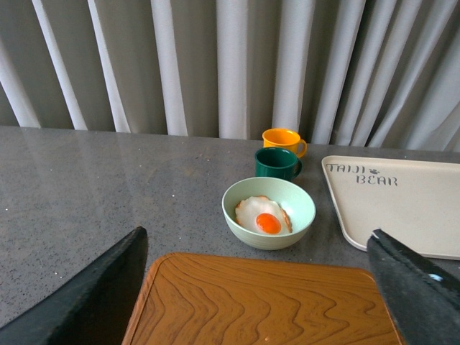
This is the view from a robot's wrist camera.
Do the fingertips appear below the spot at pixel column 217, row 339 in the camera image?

No.

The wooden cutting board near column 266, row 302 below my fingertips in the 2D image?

Yes.

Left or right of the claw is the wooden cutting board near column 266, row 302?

To grasp the wooden cutting board near column 266, row 302, the jaws have to slide right.

